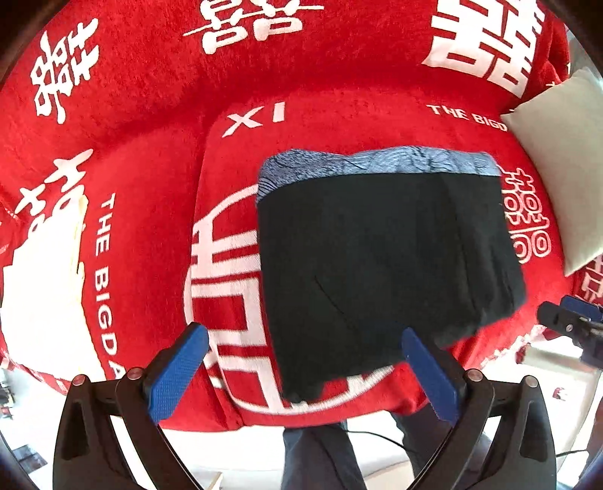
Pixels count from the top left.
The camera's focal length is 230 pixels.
The z-distance from the camera to the black pants at (380, 256) is one hundred seventy-four millimetres.
Relative to the camera, pixel (219, 325) is deeper than pixel (366, 283) by eighty-one millimetres.
The estimated depth of pixel (154, 94) from the camera is two hundred forty-two millimetres.
Pixel (114, 304) is at a depth of two hundred forty millimetres.
